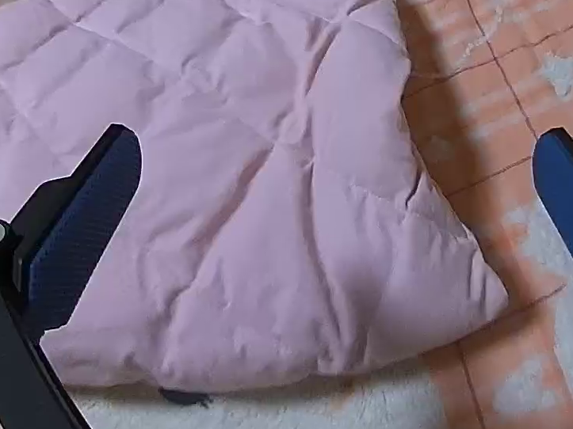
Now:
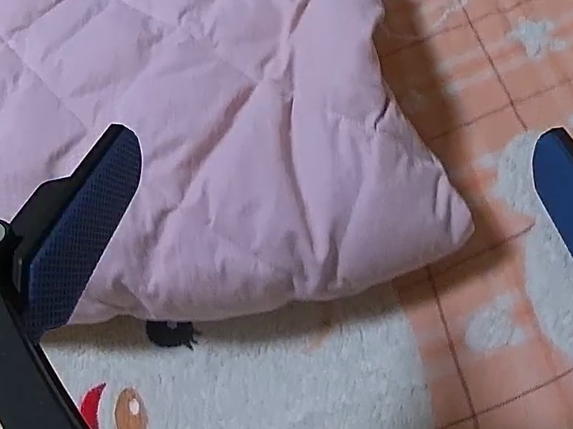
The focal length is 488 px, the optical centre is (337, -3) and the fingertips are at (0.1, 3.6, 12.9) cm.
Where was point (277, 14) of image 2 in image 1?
[292, 65]
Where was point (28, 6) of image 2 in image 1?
[20, 39]
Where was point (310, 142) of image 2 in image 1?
[333, 213]
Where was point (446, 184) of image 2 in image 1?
[480, 260]
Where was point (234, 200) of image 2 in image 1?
[252, 283]
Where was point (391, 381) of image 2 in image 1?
out of view
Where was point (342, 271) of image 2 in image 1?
[370, 353]
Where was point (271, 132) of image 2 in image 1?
[290, 206]
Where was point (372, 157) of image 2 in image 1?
[403, 242]
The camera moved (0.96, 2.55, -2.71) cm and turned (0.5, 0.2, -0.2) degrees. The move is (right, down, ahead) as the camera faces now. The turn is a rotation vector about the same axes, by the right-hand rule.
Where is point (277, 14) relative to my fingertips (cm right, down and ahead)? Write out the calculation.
Same point in image 1: (292, 65)
Lens distortion: small
Corrected for the turn = (292, 65) rotated by (-0.5, -0.2, 0.2) degrees = (290, 69)
Parallax in y = 69 − 14 = 55 px
Pixels from centre = 69 − (-3) = 72 px
Depth = (focal length × move down − pixels from centre × move ahead) / parallax = (488 × 2.55 − 72 × (-2.71)) / 55 = (1244.4 − (-195.12)) / 55 = 1439.52 / 55 = 26.2 cm
Right of the camera = (x − centre x) × depth / focal length = (277 − 337) × 26.2 / 488 = -3.2 cm
Down from the camera = (y − centre y) × depth / focal length = (14 − (-3)) × 26.2 / 488 = 0.9 cm
From the fingertips = (right, down, depth) − fingertips = (-3.2, 0.9, 26.2) − (0.1, 3.6, 12.9) = (-3.3, -2.7, 13.3) cm
Would the fingertips close on that exact spot? no
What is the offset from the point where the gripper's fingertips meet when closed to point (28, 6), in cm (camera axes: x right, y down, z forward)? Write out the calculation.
Same point in image 1: (20, 39)
Lens distortion: too large to triangulate
Estimated depth ≈ 28.4 cm
Right of the camera ≈ -21.1 cm
Down from the camera ≈ 0.6 cm
From the fingertips = (right, down, depth) − fingertips = (-21.1, 0.6, 28.4) − (0.1, 3.6, 12.9) = (-21.2, -3.0, 15.5) cm
Would the fingertips close on that exact spot? no
